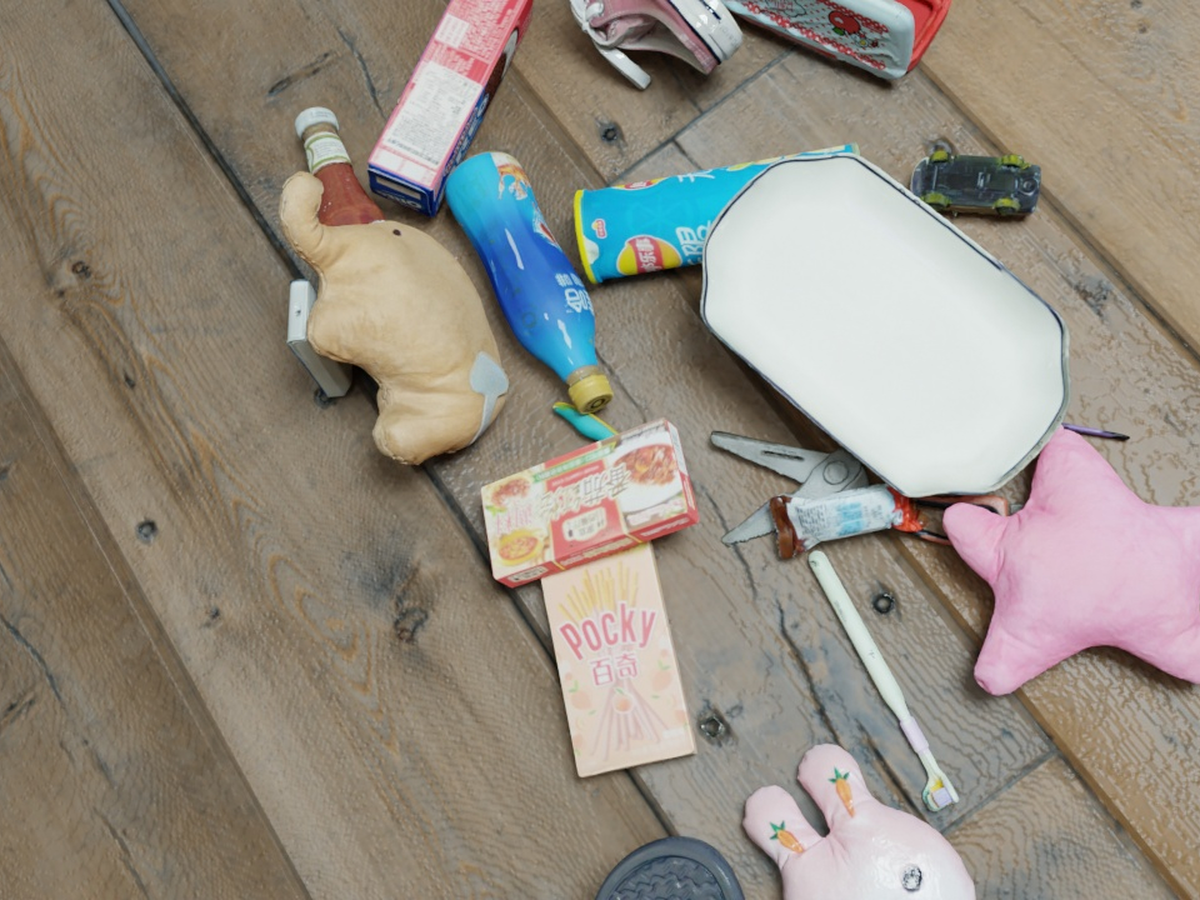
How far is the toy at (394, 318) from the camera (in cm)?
83.1
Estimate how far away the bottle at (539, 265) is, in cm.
87.5
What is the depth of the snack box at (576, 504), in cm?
81.3
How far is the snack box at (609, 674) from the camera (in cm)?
81.6
